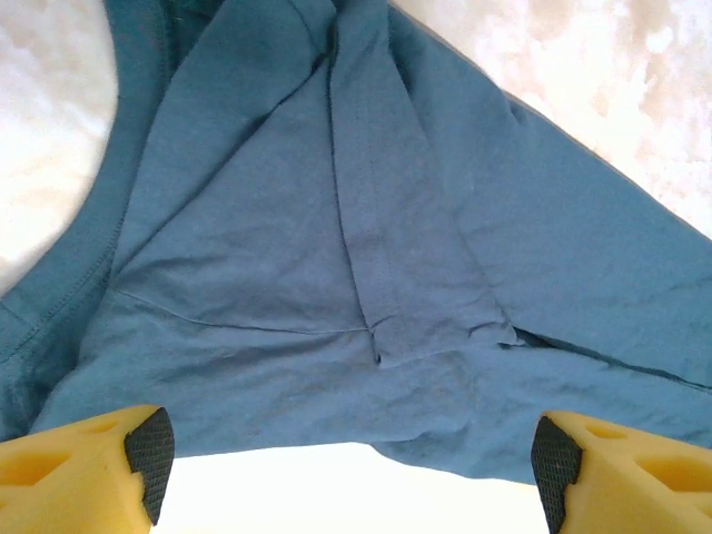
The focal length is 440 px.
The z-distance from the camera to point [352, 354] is 245 millimetres.
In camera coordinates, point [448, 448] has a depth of 278 millimetres.
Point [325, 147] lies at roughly 224 millimetres from the camera.
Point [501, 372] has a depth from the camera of 284 millimetres.
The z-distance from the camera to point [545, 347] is 297 millimetres.
